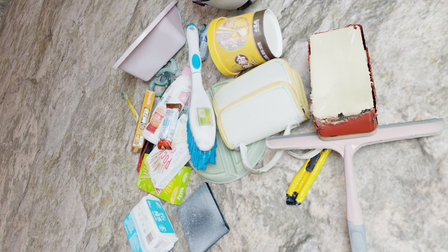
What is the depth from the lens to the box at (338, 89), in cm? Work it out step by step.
Opposite edges: (334, 29), (347, 138)
Physical size parallel to the image plane ≈ 16.3 cm
Size in pixels = √((347 - 334)² + (138 - 29)²) = 110 px
Focal length ≈ 320 px
Distance = focal length · physical size / size in pixels = 320 · 16.3 / 110 = 47.4 cm
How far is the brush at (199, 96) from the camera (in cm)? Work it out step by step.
Opposite edges: (195, 25), (197, 170)
Physical size parallel to the image plane ≈ 29.5 cm
Size in pixels = √((197 - 195)² + (170 - 25)²) = 145 px
Distance = focal length · physical size / size in pixels = 320 · 29.5 / 145 = 65.1 cm
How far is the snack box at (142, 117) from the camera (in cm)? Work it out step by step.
Opposite edges: (150, 90), (135, 152)
Physical size parallel to the image plane ≈ 16.6 cm
Size in pixels = √((150 - 135)² + (152 - 90)²) = 64 px
Distance = focal length · physical size / size in pixels = 320 · 16.6 / 64 = 83.0 cm
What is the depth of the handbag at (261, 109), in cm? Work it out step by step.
Opposite edges: (222, 140), (305, 94)
Physical size parallel to the image plane ≈ 16.6 cm
Size in pixels = √((305 - 222)² + (140 - 94)²) = 95 px
Distance = focal length · physical size / size in pixels = 320 · 16.6 / 95 = 55.9 cm
